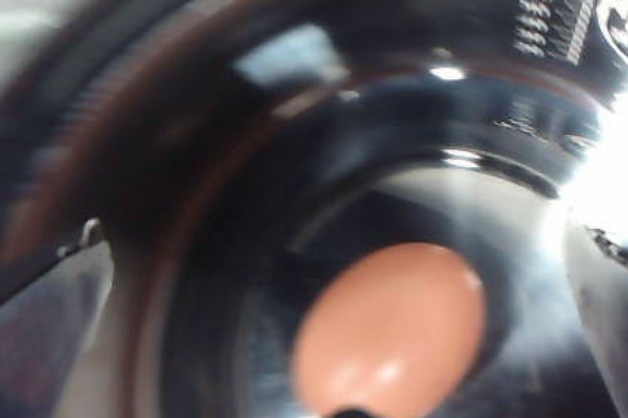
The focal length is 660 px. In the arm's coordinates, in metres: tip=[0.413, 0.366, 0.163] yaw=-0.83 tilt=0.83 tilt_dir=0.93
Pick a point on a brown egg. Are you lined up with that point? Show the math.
Brown egg: at (389, 332)
Going straight down, the gripper lands at: (374, 286)
Error right in the picture ≈ 0.004 m
Error up in the picture ≈ -0.012 m
Picture right, in the arm's axes = (cos(yaw), sin(yaw)) = (cos(-0.83), sin(-0.83)) = (0.675, -0.738)
Picture up, in the arm's axes = (-sin(yaw), cos(yaw)) = (0.738, 0.675)
Move = error right × picture right + error up × picture up = 0.004 × (0.675, -0.738) + (-0.012) × (0.738, 0.675) = (-0.006, -0.011) m
Target = tip + move = (0.413, 0.366) + (-0.006, -0.011) = (0.407, 0.355) m
Length of the move = √((-0.006)² + (-0.011)²) = 0.013 m
Lined up (within 0.02 m)? 0.013 < 0.02, so yes
